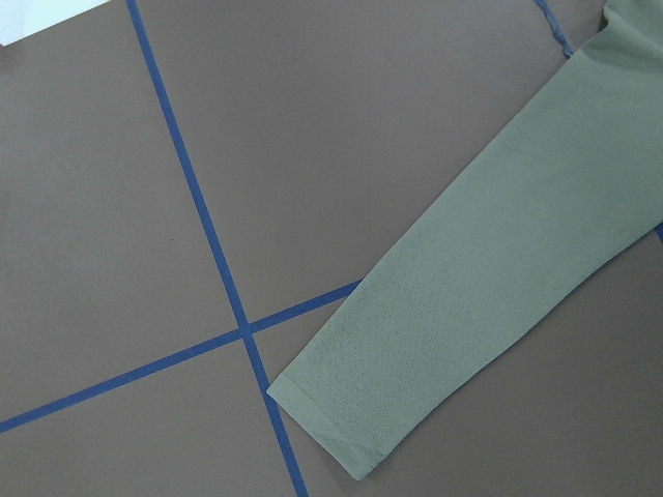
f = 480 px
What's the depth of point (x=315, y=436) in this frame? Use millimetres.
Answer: ~447 mm
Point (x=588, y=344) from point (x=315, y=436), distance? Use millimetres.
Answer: ~265 mm
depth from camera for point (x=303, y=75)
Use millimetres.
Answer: ~507 mm
